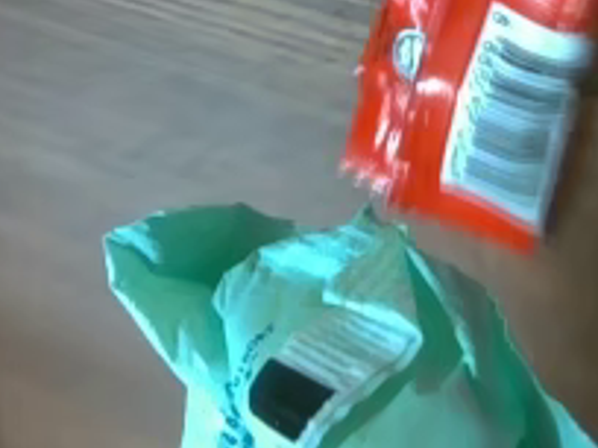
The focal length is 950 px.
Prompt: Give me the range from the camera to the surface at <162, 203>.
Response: ~18.3 centimeters

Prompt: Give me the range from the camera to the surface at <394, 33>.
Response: ~13.3 centimeters

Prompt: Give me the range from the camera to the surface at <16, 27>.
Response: ~17.9 centimeters

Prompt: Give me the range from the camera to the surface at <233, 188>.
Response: ~17.2 centimeters

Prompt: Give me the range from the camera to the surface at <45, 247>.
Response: ~20.8 centimeters

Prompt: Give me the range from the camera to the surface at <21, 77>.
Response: ~18.5 centimeters

